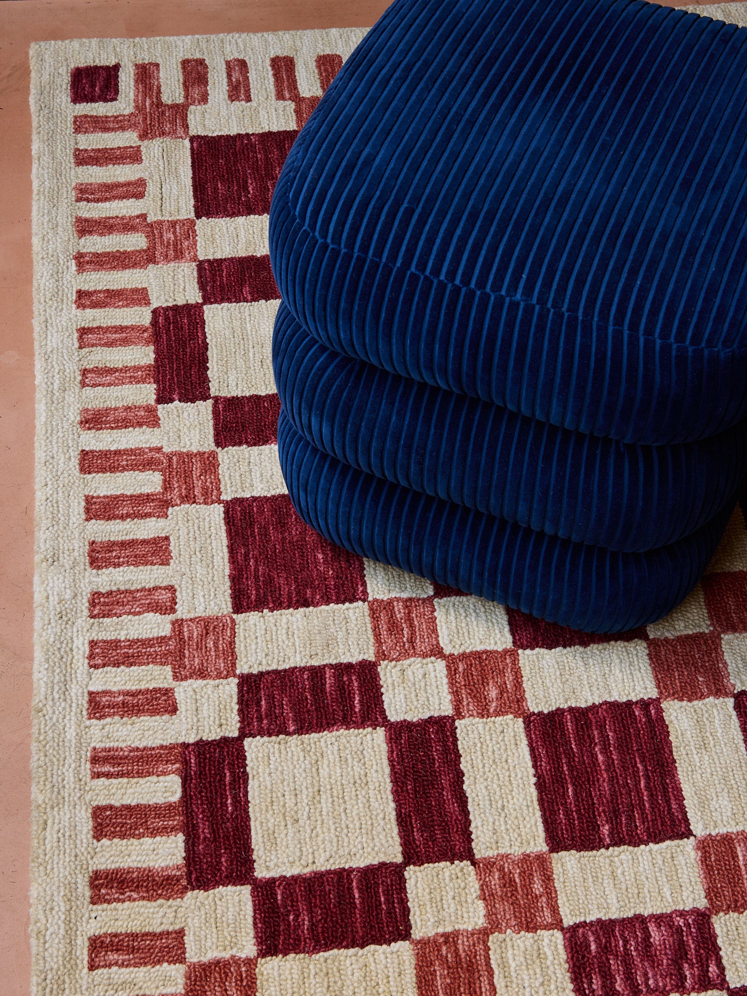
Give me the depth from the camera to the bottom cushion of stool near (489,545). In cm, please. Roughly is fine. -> 149 centimetres
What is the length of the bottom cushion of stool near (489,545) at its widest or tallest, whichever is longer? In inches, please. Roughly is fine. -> 16 inches
